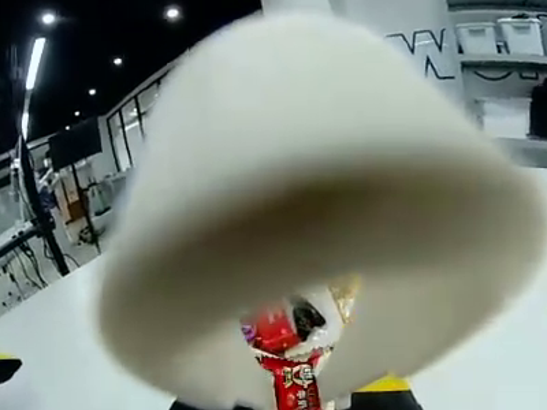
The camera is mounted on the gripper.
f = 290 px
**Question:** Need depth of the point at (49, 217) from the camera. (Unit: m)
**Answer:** 0.727 meters

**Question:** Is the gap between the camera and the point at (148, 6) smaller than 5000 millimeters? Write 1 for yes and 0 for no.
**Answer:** 1

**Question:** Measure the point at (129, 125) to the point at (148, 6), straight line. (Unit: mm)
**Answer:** 3013 millimeters

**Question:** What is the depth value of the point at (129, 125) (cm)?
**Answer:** 524.4 centimeters

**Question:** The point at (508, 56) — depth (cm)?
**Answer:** 113.5 centimeters

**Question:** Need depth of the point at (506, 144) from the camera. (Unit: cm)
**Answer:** 136.9 centimeters

